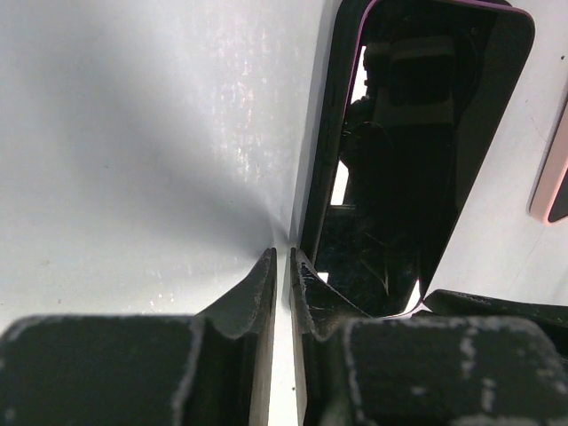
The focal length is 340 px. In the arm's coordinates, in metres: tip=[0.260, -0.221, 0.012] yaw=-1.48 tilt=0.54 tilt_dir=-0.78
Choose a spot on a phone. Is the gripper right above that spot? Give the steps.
Phone: pixel (417, 134)
Spot straight below the gripper: (279, 251)
Offset right in the image ≈ 0.053 m
Offset up in the image ≈ 0.049 m
Image right, in the arm's axes = (cos(yaw), sin(yaw)) = (cos(-1.48), sin(-1.48)) = (0.091, -0.996)
Image up, in the arm's axes = (-sin(yaw), cos(yaw)) = (0.996, 0.091)
Move = offset right * image right + offset up * image up = 0.053 * (0.091, -0.996) + 0.049 * (0.996, 0.091) = (0.054, -0.048) m
New position = tip + move = (0.260, -0.221) + (0.054, -0.048) = (0.314, -0.269) m
Length of the move = sqrt(0.054^2 + (-0.048)^2) = 0.072 m
Lined up (within 0.02 m)? 0.072 >= 0.02, so no
